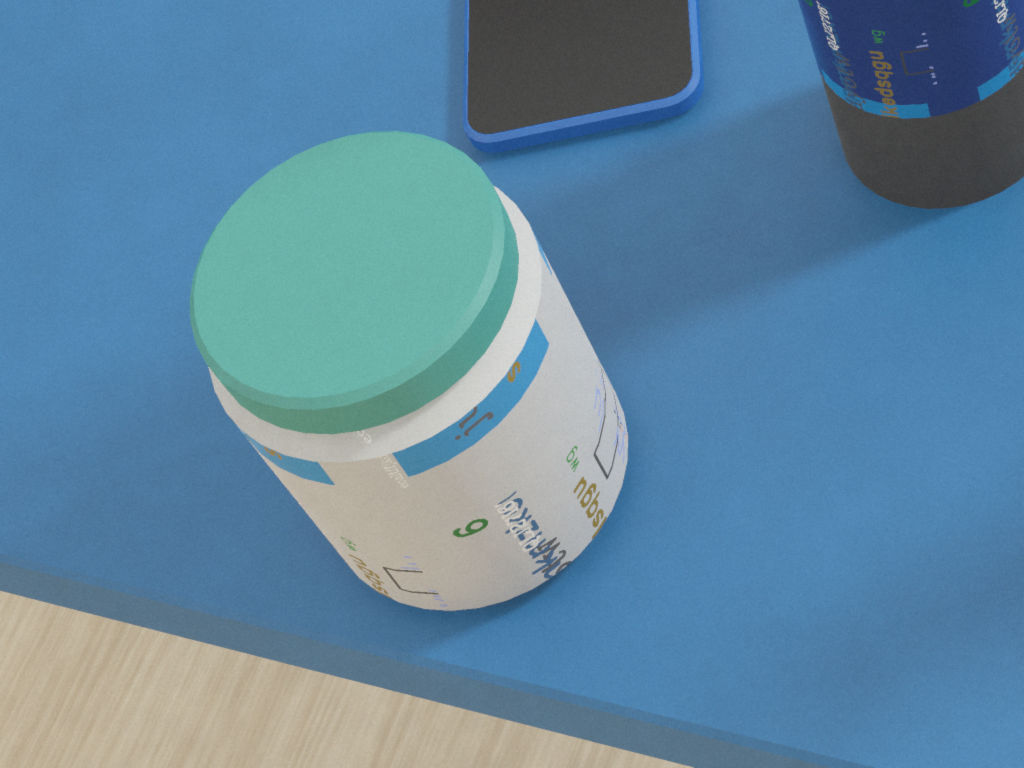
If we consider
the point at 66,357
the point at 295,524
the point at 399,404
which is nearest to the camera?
the point at 399,404

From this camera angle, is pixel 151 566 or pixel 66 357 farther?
pixel 66 357

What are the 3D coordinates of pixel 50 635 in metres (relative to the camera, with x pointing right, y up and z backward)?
(-0.367, -0.200, -1.715)

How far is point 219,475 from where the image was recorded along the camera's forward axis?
61.7 cm

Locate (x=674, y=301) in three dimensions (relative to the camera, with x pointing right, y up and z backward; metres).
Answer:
(0.045, 0.023, -0.600)

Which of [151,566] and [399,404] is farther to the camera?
[151,566]

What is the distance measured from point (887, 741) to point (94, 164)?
333 mm

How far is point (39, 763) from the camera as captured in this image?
165.3 cm

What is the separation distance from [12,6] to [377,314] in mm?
321

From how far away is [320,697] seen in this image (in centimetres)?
160.7

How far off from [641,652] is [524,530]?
4.4cm

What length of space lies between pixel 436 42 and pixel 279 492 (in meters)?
0.163

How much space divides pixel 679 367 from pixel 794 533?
6.3 centimetres

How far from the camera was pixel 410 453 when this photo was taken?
49.8 cm

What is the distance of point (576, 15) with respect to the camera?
658mm

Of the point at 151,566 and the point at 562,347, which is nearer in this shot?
the point at 562,347

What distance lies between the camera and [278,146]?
67.9 cm

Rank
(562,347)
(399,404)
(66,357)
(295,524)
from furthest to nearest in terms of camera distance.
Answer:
(66,357)
(295,524)
(562,347)
(399,404)

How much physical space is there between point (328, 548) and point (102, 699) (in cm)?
112.6

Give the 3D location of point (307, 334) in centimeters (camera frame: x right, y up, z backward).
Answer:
(-4.7, 1.1, -49.6)

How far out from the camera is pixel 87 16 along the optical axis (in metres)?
0.740

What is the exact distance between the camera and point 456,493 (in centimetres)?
51.5

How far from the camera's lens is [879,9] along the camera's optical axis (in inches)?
20.62
